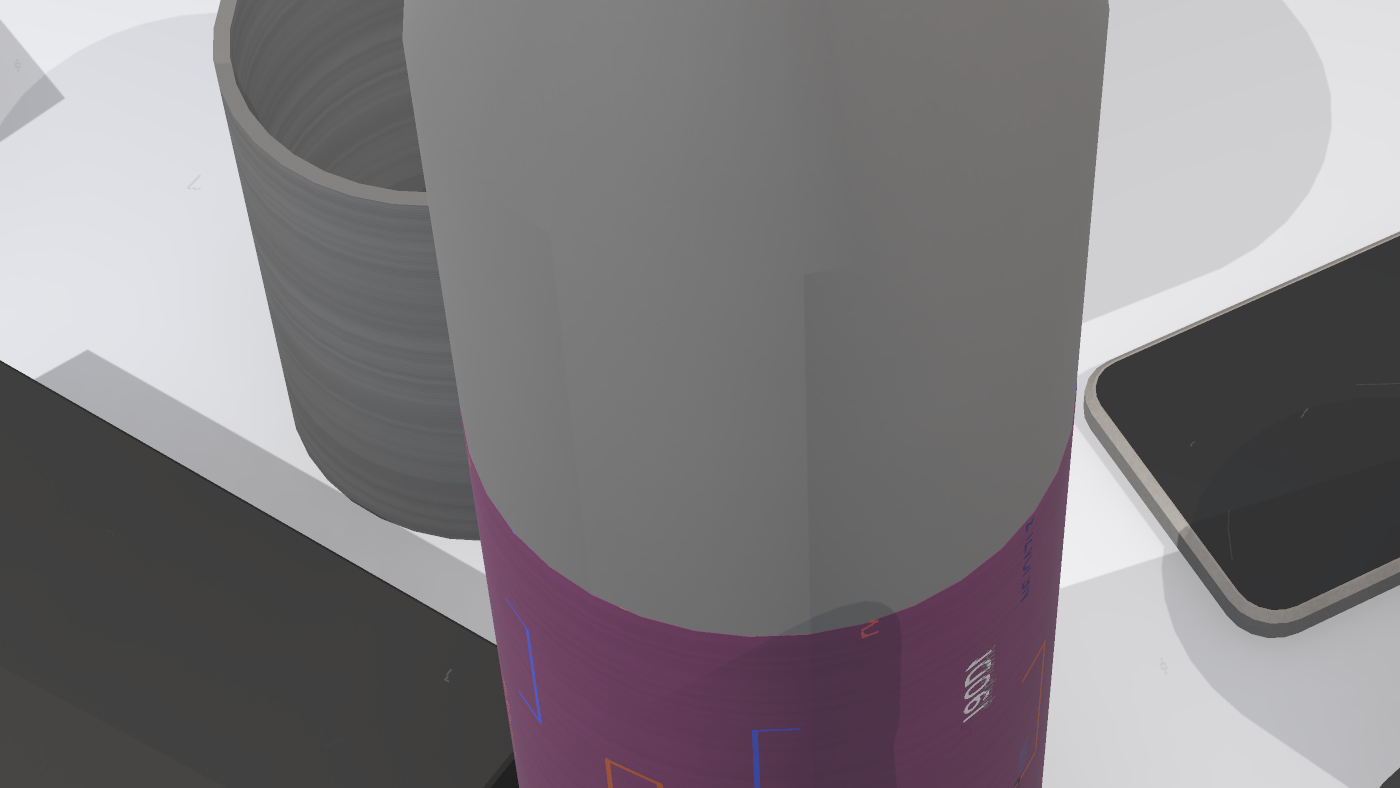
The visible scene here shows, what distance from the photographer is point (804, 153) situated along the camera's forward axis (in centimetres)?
38.7

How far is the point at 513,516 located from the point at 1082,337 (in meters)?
0.241

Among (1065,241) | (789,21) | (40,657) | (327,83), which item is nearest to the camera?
(789,21)

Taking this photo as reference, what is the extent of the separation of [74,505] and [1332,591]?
23.5 centimetres

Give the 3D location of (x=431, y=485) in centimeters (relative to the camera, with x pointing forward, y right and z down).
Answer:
(64.2, -5.1, 1.7)

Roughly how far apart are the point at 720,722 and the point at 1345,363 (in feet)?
0.759

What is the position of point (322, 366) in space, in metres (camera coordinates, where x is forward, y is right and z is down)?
(0.627, -0.070, -0.005)

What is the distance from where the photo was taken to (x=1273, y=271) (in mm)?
688

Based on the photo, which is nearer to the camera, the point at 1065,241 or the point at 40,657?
the point at 1065,241

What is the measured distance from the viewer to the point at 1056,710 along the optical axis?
0.627m

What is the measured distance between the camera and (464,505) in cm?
64.6

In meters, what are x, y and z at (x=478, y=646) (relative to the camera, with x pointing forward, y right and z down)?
(0.605, -0.040, 0.045)

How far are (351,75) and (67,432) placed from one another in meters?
0.088

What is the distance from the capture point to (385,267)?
1.935ft

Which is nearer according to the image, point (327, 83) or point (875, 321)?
point (875, 321)

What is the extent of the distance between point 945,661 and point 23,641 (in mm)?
207

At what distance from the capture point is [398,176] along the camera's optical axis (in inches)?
26.94

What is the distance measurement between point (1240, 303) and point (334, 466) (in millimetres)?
183

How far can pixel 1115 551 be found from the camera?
648mm

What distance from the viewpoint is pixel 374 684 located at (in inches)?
23.66

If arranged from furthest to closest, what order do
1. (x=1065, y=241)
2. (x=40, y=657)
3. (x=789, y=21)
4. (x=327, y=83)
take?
(x=327, y=83) > (x=40, y=657) > (x=1065, y=241) > (x=789, y=21)

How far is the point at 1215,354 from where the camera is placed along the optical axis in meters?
0.665
